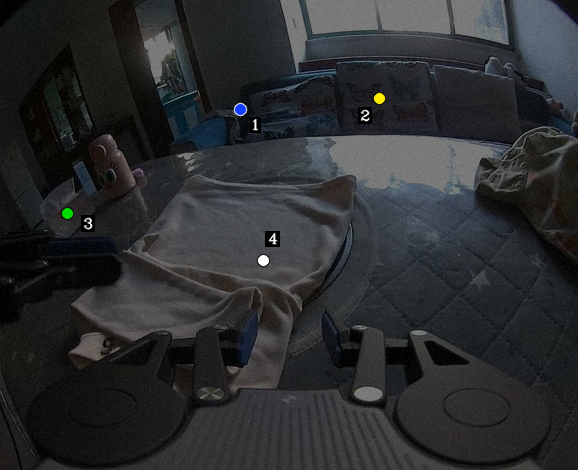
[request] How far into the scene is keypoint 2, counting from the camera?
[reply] About 141.6 centimetres.
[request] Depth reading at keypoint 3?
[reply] About 44.7 centimetres.
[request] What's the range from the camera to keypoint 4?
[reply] About 28.5 centimetres.
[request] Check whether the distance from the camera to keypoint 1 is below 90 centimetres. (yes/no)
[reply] No.
